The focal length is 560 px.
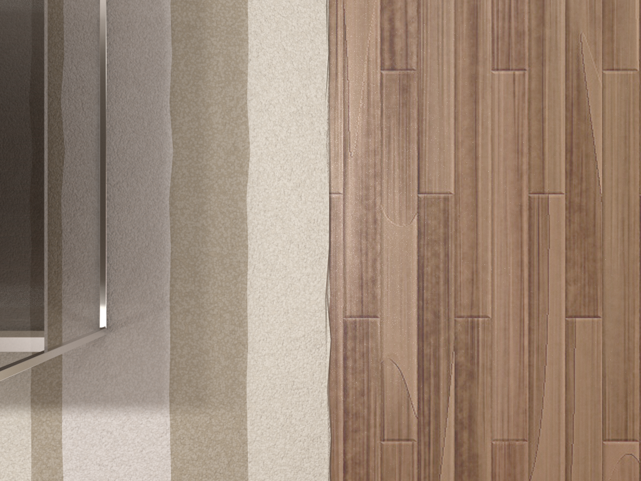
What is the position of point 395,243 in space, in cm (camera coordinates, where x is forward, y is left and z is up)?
(129, -17, -1)

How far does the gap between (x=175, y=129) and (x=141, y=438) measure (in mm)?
716

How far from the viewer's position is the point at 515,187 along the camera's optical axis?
129 cm

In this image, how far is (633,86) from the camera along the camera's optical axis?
1.29 meters

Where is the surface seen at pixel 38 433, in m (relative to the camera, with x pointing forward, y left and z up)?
(1.28, 0.65, -0.44)

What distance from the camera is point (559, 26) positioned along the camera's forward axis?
1.29 m

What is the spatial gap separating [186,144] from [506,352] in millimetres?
884

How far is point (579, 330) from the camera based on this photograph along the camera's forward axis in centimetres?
129

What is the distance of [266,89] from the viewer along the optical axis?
1279 millimetres

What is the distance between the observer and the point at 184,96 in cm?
128

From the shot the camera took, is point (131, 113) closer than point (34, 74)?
No

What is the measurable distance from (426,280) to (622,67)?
0.67m

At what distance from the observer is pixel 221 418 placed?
1281mm

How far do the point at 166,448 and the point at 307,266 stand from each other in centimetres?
53

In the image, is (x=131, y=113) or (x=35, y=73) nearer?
(x=35, y=73)

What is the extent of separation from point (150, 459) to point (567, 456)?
0.96 m

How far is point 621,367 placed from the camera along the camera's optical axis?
129 centimetres

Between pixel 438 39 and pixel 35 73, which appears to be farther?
pixel 438 39

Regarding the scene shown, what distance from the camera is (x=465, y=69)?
4.22 ft

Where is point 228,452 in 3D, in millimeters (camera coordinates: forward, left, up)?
(1283, 212, -490)

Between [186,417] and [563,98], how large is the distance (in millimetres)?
1140
